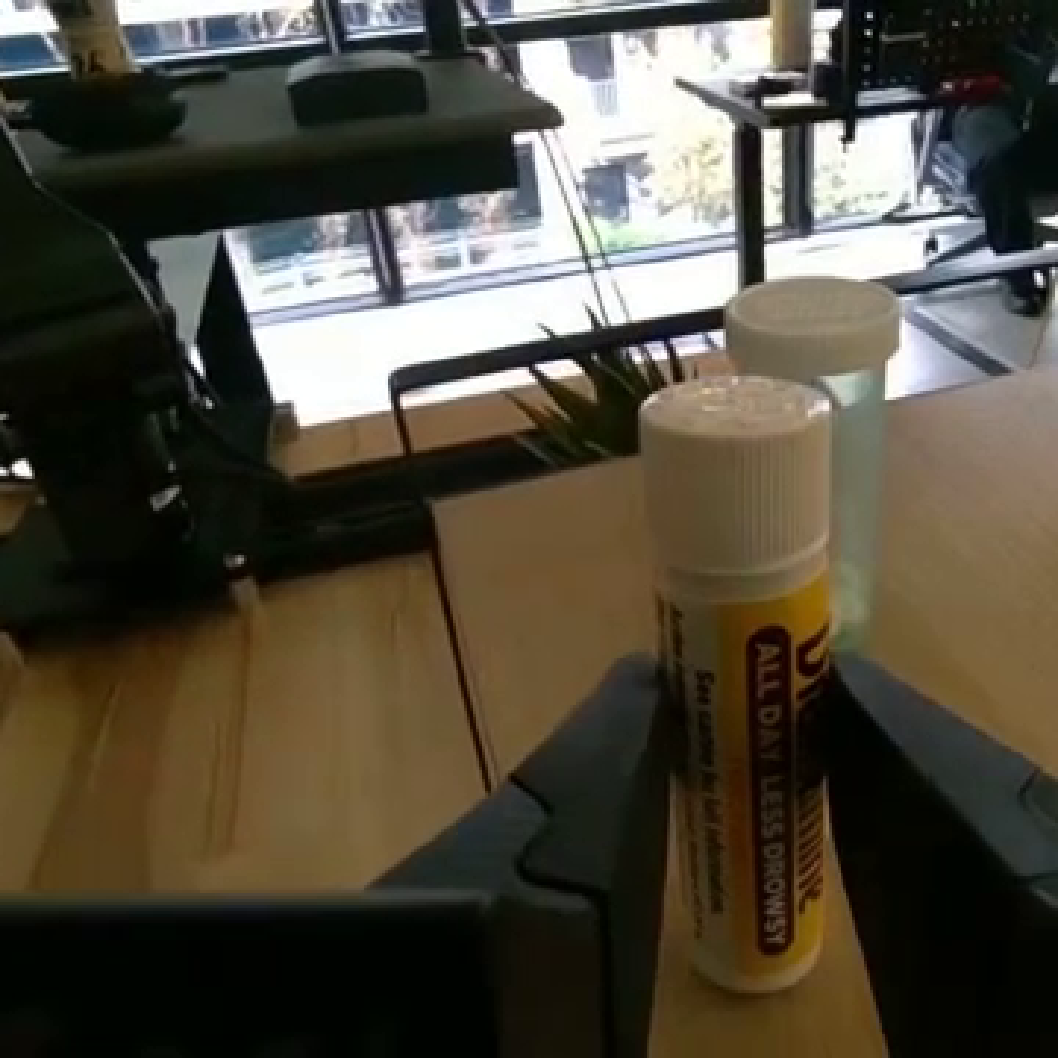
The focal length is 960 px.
[request] Is the breadth of the small yellow-labelled bottle smaller than 3 centimetres? True or false?
[reply] true
[request] Along the viewing direction, how far away is the yellow label seen at (742, 648)? No need to be exact.
[reply] 9 centimetres
[request] What depth does the camera see the small yellow-labelled bottle at? No need to be exact.
[reply] 9 centimetres
